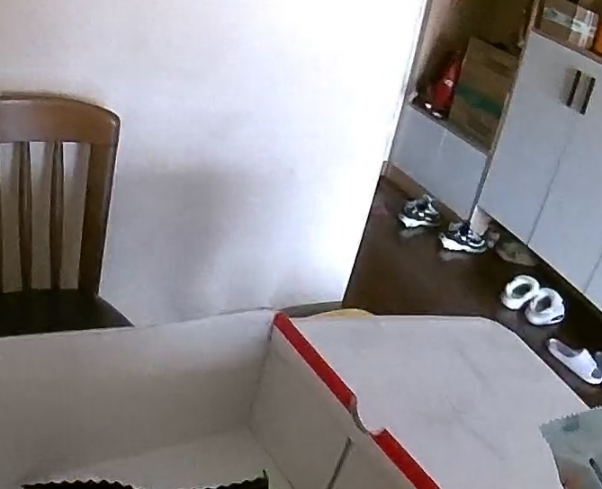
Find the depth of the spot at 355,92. Roughly 1.318 metres.
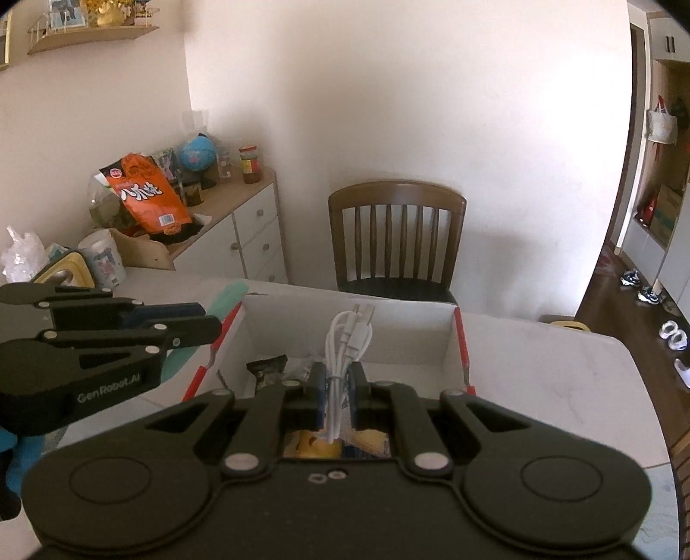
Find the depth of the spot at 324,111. Roughly 0.867 metres.
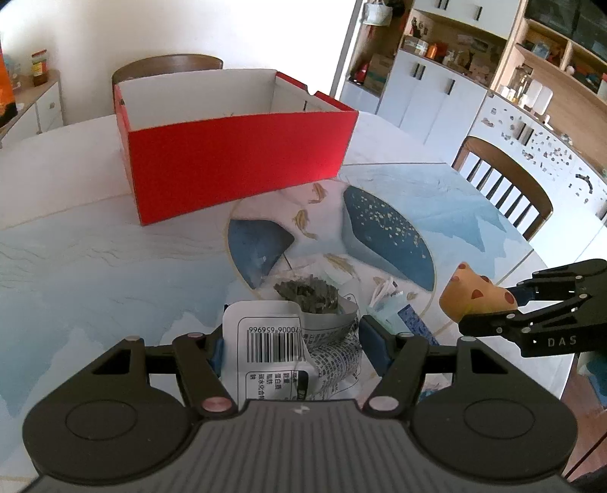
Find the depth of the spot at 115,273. Roughly 0.212 metres.
